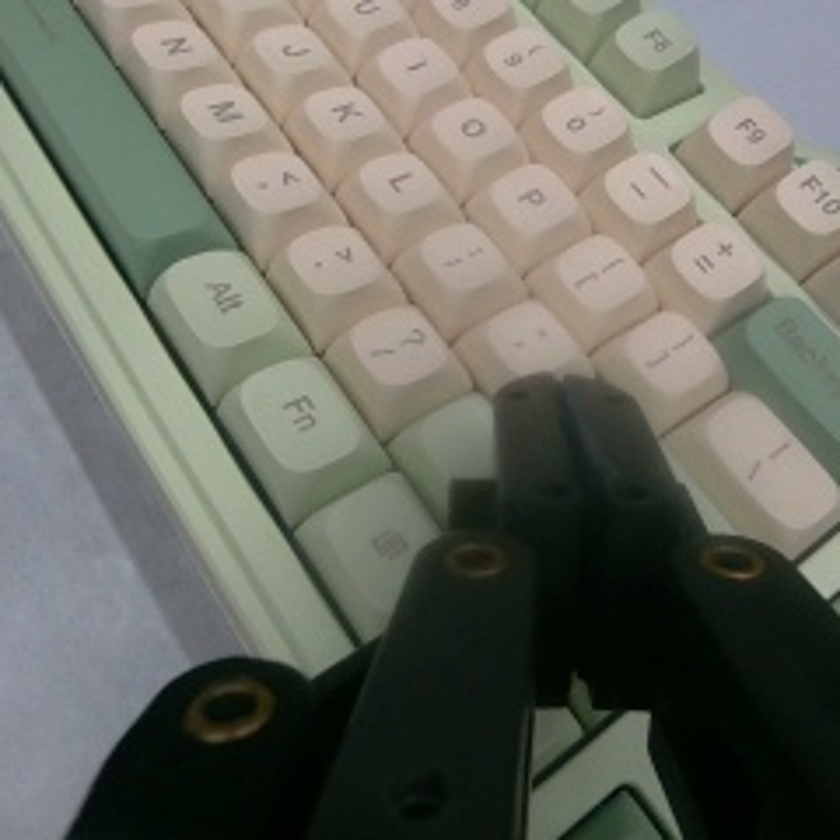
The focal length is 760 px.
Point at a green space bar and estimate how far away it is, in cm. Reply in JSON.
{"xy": [134, 187], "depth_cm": 12.4}
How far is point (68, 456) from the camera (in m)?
0.129
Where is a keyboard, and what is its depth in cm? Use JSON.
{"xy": [365, 204], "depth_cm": 13.2}
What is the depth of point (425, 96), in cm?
14.4
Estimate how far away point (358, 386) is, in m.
0.116
